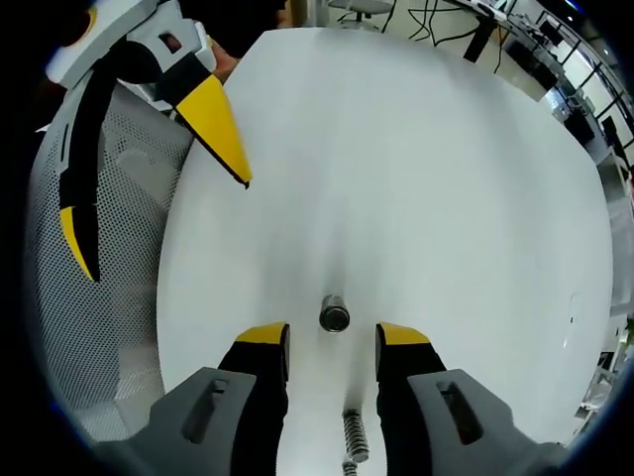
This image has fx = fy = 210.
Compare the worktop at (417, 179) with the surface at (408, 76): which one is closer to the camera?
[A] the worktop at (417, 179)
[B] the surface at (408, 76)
[A] the worktop at (417, 179)
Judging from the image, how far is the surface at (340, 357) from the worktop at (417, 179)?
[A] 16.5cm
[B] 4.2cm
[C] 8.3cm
[A] 16.5cm
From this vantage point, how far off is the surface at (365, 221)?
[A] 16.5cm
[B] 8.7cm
[A] 16.5cm
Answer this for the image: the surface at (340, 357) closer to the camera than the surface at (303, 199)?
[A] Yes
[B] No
[A] Yes
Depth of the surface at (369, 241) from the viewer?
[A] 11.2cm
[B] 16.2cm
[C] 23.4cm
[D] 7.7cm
[B] 16.2cm
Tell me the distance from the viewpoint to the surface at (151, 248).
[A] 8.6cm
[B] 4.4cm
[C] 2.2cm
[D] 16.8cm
[D] 16.8cm
